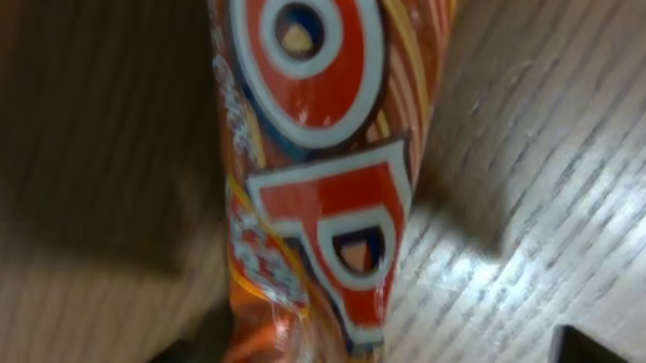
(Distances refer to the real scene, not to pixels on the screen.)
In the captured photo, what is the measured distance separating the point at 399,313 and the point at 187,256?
5.5 centimetres

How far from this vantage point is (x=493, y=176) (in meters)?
0.106

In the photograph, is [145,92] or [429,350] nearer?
[145,92]

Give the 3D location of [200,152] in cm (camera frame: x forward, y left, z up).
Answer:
(10.7, 2.6, 0.6)

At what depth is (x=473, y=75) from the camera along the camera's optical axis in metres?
0.098

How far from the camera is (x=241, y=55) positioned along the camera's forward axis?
0.072m

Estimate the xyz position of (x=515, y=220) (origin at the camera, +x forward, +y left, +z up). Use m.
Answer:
(0.109, -0.045, -0.009)

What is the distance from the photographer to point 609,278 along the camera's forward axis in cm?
11.3

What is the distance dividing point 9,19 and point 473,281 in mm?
115

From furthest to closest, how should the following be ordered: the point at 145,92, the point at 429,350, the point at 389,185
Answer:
the point at 429,350
the point at 145,92
the point at 389,185

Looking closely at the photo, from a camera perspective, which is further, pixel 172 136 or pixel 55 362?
pixel 55 362

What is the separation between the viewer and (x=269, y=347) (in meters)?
0.095

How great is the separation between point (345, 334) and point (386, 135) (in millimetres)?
39

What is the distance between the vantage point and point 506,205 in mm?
108

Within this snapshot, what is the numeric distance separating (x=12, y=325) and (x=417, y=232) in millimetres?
108

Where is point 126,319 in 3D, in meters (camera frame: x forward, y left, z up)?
(0.127, 0.050, -0.036)

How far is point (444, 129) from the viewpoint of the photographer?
103 mm

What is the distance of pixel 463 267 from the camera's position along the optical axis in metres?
0.115

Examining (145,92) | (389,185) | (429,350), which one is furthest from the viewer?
(429,350)

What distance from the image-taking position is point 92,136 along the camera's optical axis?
10.8cm

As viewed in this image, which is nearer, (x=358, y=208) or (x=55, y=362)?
(x=358, y=208)

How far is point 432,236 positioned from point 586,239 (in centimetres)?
3.7

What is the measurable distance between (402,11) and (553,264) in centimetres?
7.8
